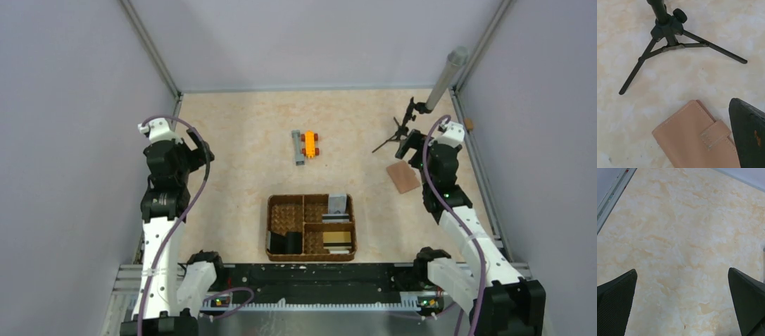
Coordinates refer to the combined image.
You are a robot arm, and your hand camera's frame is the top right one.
**I want to know how far pixel (x=676, y=146) is from the card holder at (x=703, y=155).
A: 5 centimeters
B: 2 centimeters
C: 1 centimeter
D: 3 centimeters**
D: 3 centimeters

**Is the camera more than 40 centimeters away from pixel (x=676, y=146)?
A: No
B: Yes**
A: No

**Estimate how far from the lens the card holder at (x=703, y=155) is.
A: 17 centimeters
B: 9 centimeters
C: 30 centimeters
D: 5 centimeters**
C: 30 centimeters

**How much distance lies between pixel (x=709, y=103) and pixel (x=656, y=108), point to point?
A: 7 centimeters
B: 15 centimeters**
A: 7 centimeters

**Please determine how far apart pixel (x=717, y=89) and pixel (x=671, y=133) are.
A: 9 centimeters
B: 4 centimeters**
A: 9 centimeters

**So how far is pixel (x=618, y=108) from pixel (x=641, y=153)?
A: 15 centimeters
B: 4 centimeters
C: 8 centimeters
D: 31 centimeters**
C: 8 centimeters

**depth from camera for pixel (x=618, y=108)
A: 11 centimeters
B: 36 centimeters
C: 20 centimeters
D: 6 centimeters**
B: 36 centimeters

